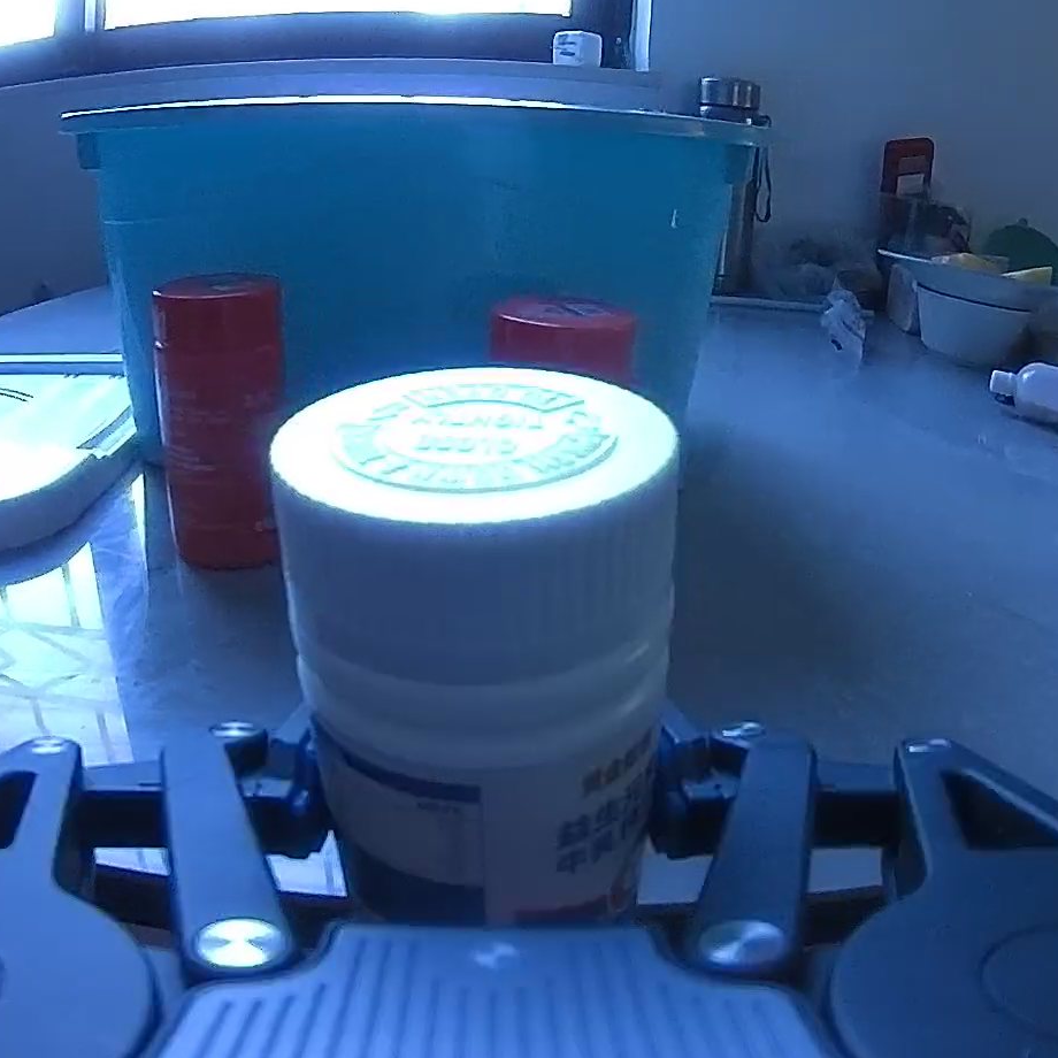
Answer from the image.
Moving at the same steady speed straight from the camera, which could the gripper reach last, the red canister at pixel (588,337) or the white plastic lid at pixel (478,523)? the red canister
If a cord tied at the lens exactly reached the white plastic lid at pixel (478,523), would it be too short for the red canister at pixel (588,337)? yes
